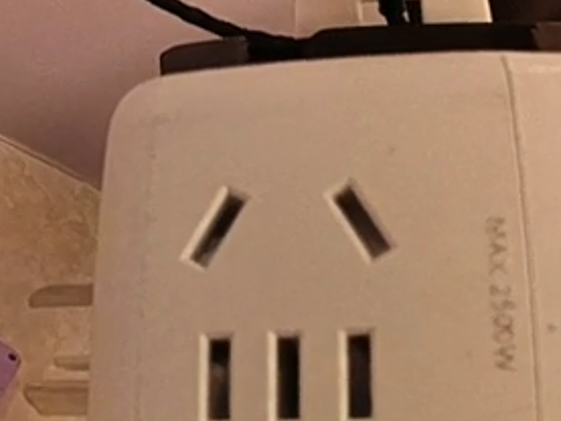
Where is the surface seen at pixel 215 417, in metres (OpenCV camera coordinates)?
(-0.006, 0.019, 0.063)

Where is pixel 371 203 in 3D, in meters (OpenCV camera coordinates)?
(0.008, -0.001, 0.067)

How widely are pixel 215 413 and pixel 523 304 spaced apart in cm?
3.0

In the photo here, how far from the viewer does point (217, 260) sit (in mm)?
67

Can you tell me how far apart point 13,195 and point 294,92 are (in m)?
0.600

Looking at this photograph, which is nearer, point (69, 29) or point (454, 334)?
point (454, 334)

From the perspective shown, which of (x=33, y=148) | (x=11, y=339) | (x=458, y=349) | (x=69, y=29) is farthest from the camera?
(x=33, y=148)

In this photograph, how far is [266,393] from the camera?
0.063m

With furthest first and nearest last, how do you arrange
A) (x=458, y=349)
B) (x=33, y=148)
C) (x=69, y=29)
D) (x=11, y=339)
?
(x=33, y=148), (x=69, y=29), (x=11, y=339), (x=458, y=349)

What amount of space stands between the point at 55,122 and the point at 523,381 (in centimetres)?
74.7

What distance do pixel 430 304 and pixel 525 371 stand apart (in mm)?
10

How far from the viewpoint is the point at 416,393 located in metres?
0.060

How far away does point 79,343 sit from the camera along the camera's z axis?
53.2 centimetres

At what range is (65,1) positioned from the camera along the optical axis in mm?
684

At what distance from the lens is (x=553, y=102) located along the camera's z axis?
0.067 metres

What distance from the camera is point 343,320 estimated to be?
2.50 inches

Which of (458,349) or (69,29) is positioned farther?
(69,29)

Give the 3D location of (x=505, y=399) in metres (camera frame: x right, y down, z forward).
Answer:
(0.020, 0.016, 0.059)

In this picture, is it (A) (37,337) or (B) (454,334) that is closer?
(B) (454,334)

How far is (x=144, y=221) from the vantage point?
70 millimetres

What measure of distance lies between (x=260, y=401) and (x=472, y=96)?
36 mm

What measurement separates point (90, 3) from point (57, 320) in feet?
1.079

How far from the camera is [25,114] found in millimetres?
744
